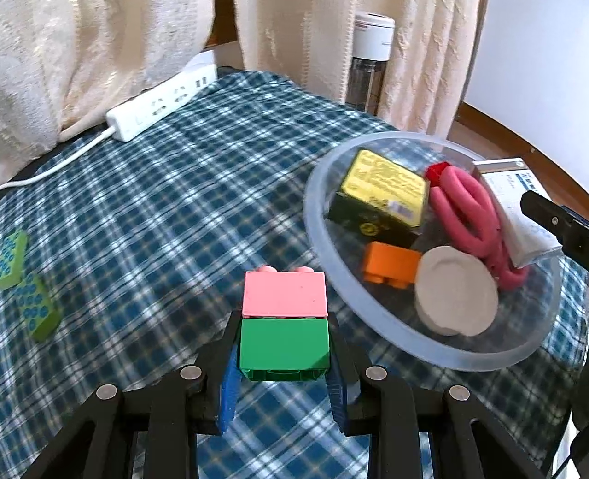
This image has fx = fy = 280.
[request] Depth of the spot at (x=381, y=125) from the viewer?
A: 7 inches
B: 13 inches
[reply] B
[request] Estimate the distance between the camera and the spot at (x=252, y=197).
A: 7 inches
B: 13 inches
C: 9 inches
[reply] C
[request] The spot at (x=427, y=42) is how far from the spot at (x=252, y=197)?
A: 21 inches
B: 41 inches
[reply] B
